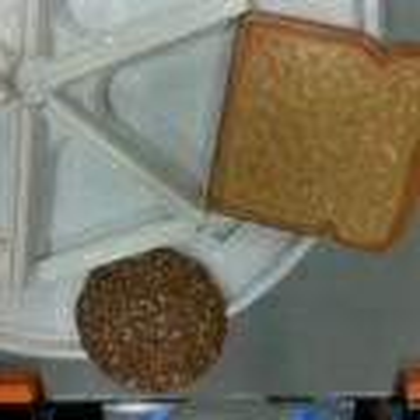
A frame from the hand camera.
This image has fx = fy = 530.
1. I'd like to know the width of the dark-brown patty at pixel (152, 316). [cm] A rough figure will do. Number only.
7
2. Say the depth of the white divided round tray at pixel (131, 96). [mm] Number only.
222
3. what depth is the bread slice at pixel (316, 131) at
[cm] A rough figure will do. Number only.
21
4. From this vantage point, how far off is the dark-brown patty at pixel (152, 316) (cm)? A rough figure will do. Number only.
25
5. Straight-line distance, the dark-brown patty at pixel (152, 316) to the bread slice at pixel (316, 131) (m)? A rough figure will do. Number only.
0.12
